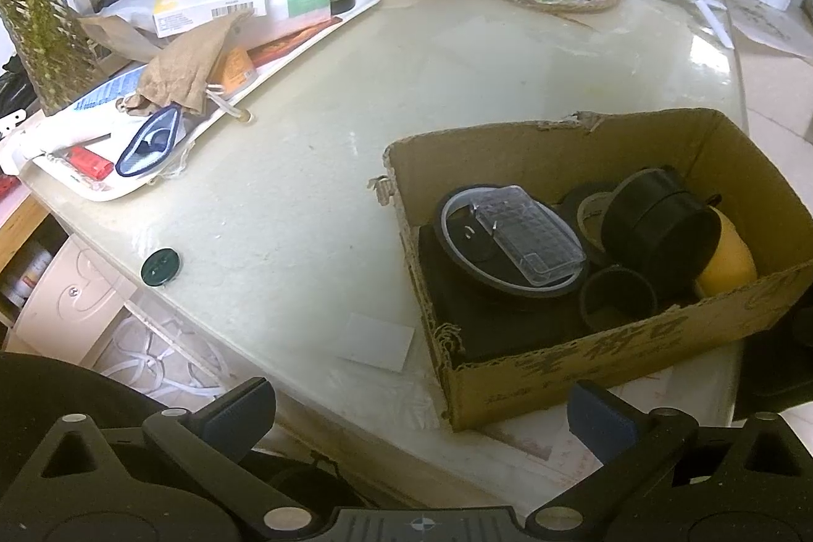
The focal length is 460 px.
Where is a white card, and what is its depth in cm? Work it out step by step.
Pixel: (377, 342)
Endpoints: (339, 333), (408, 351)
Size in the image = sqrt((408 - 339)**2 + (351 - 333)**2) = 71 px
Actual size ~ 4.1 cm
Distance from the camera = focal length * actual size / size in the image = 460 * 4.1 / 71 = 26.6 cm
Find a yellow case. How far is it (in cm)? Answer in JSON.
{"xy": [729, 255], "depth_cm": 21.3}
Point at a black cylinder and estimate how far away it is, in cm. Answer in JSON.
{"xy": [661, 228], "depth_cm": 19.2}
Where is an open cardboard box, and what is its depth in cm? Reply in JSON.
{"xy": [642, 354], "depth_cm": 19.5}
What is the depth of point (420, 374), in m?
0.240
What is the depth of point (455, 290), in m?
0.221
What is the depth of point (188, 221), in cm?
30.8
